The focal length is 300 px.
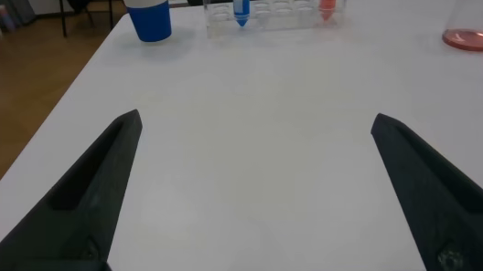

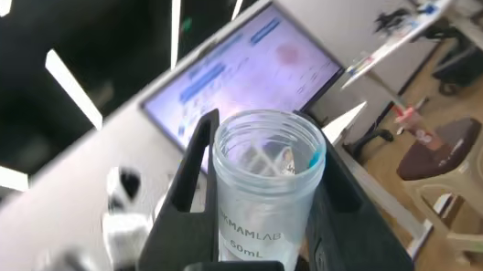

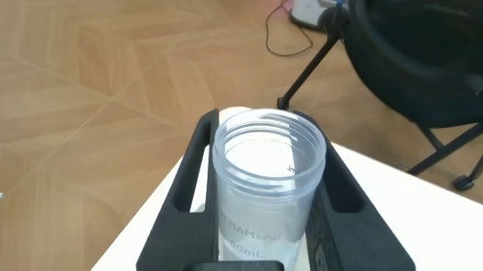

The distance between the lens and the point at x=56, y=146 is 1.094 m.
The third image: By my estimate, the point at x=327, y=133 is 1.228 m from the camera.
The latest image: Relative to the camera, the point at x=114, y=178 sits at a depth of 1.028 m.
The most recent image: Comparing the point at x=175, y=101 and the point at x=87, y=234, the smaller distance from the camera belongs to the point at x=87, y=234.
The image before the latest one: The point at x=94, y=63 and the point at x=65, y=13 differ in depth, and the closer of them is the point at x=65, y=13.
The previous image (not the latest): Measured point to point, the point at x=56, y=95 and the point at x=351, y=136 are 4.027 m apart.
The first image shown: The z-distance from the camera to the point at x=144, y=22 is 0.475 m.
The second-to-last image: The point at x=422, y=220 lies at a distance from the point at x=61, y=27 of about 4.069 m.
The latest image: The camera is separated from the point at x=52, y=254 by 0.858 m.
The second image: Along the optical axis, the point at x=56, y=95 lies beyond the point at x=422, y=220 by 2.445 m.
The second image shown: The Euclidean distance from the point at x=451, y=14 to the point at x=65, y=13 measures 3.796 m.
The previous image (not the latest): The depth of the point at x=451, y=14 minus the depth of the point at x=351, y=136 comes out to -1.425 m.
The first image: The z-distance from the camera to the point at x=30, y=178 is 0.296 m.
